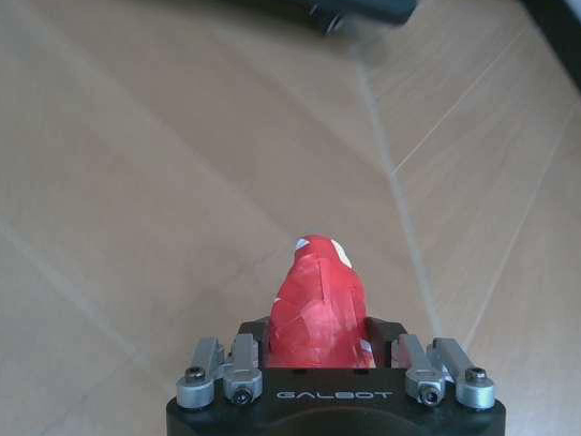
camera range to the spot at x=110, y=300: 27 cm
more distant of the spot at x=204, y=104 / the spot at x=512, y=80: the spot at x=512, y=80
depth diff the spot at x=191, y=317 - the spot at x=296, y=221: -7 cm
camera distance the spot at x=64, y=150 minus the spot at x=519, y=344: -5 cm
